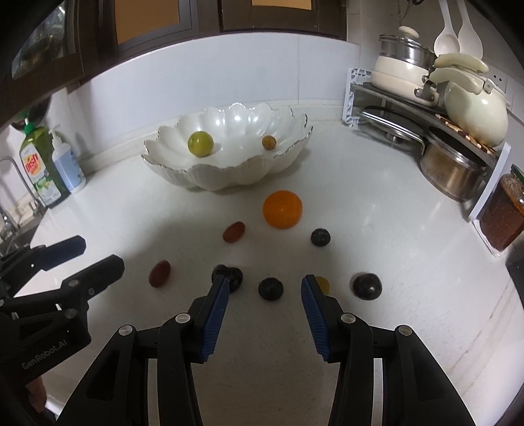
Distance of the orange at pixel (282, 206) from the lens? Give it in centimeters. 22.0 cm
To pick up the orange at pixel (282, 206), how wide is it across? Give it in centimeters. 4.4 cm
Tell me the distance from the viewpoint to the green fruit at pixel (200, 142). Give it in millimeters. 321 mm
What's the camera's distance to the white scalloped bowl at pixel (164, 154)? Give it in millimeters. 318 mm
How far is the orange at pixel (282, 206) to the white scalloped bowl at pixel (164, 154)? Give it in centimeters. 24.8 cm
